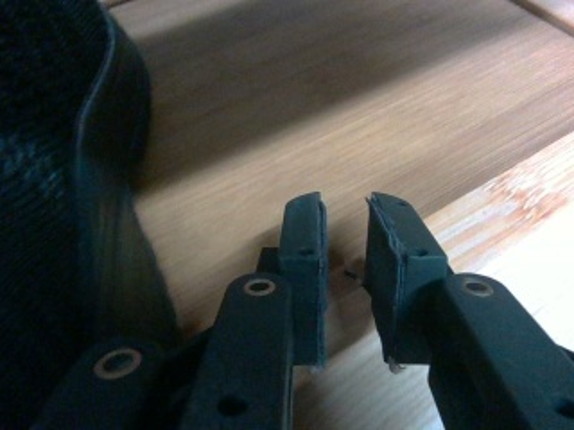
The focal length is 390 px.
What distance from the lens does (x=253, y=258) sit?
121 millimetres

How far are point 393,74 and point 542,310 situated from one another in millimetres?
106

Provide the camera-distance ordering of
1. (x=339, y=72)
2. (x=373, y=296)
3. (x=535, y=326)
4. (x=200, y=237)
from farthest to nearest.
(x=339, y=72)
(x=200, y=237)
(x=373, y=296)
(x=535, y=326)

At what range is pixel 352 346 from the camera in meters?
0.106

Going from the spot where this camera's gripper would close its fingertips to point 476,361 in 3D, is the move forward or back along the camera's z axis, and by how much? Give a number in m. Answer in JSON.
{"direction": "back", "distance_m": 0.058}

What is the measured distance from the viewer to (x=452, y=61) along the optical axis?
0.528 ft

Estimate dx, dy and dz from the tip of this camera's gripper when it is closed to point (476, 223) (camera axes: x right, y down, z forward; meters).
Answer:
(0.044, -0.005, 0.008)

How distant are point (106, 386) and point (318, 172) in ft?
0.324

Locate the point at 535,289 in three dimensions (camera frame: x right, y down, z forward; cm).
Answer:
(7.2, 2.2, 10.9)

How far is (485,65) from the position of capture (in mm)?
158

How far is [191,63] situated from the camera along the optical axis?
0.179 m

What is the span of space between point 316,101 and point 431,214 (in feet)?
0.218

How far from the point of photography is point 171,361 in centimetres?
6.1

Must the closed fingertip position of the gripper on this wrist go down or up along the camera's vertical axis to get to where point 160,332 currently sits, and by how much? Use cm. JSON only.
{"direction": "down", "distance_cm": 2.1}

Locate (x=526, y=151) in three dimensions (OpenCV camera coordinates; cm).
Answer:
(8.7, -2.3, 13.6)

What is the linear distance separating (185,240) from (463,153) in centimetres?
10.2

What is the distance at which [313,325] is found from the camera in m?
0.078

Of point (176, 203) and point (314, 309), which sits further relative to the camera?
point (176, 203)

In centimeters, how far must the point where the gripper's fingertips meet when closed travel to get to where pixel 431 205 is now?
3.7

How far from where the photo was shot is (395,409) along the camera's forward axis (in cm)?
9.6

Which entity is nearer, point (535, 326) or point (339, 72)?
point (535, 326)

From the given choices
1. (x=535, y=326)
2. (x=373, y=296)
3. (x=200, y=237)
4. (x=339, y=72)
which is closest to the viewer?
(x=535, y=326)

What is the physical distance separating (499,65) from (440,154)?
5.6 cm

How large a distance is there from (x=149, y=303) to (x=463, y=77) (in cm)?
14.4

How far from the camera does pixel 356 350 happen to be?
0.345ft

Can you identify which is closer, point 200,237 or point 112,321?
point 112,321

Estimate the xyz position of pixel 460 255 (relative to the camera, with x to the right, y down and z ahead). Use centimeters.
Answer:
(5.3, 1.2, 11.6)
